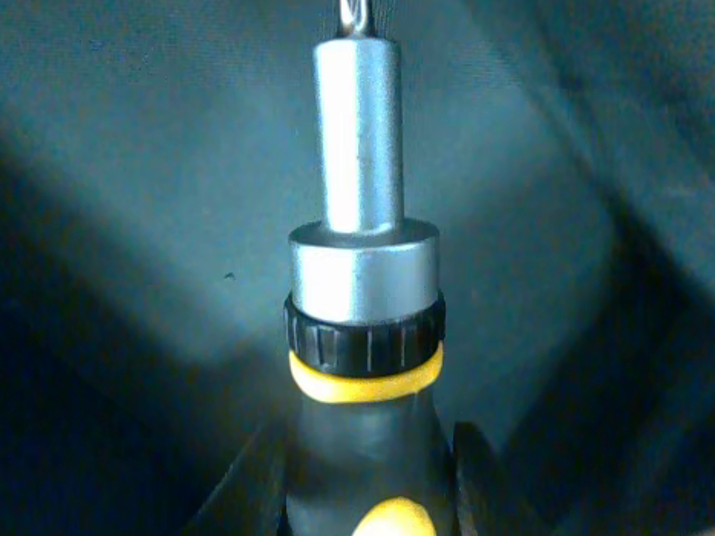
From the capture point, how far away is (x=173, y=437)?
0.18 meters

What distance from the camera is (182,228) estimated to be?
0.15 metres

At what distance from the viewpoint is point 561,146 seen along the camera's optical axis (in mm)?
133

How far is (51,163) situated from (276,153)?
2.64 inches

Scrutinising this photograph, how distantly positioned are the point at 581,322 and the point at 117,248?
0.15 meters

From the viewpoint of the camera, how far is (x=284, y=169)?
0.14 meters

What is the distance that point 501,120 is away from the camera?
0.431ft

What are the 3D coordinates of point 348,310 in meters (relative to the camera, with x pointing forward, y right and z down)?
(0.068, -0.001, 0.006)

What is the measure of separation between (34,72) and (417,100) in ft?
0.34

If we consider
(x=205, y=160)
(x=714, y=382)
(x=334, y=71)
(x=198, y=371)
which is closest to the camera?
(x=334, y=71)

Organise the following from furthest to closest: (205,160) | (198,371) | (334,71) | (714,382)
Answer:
(198,371)
(205,160)
(714,382)
(334,71)

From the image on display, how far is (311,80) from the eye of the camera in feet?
0.43

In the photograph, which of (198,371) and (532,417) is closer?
(532,417)

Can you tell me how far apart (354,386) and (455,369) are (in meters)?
0.10

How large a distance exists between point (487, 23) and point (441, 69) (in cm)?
1.5

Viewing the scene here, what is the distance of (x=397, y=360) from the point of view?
6.9cm

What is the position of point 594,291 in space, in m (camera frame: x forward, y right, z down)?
(0.149, 0.072, 0.007)

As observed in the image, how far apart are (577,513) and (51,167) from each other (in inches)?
6.65

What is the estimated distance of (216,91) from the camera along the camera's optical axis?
0.13m

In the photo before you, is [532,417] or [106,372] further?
[106,372]

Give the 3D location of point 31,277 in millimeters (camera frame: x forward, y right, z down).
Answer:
(162, -106, 3)

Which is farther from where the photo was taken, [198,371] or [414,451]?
[198,371]

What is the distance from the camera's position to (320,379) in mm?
71
